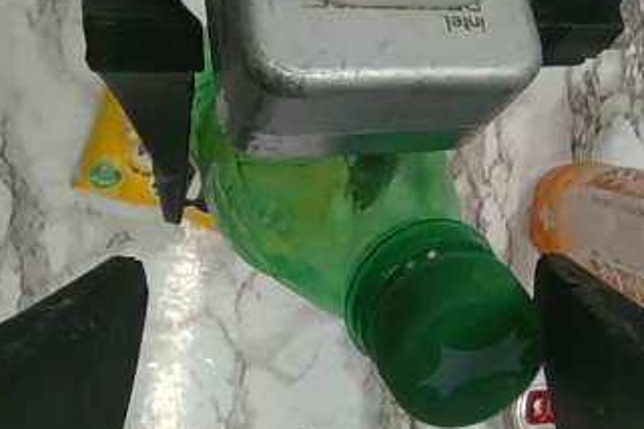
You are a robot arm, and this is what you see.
### Estimate the left/right move needed to align the gripper with the green bottle at (301, 197). (Unit: millimetres) Return JSON. Use signs: + is right.
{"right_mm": -8}

### how far till the fingertips are even with the green bottle at (301, 197)
(Unit: millimetres) Return JSON.
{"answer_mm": 22}

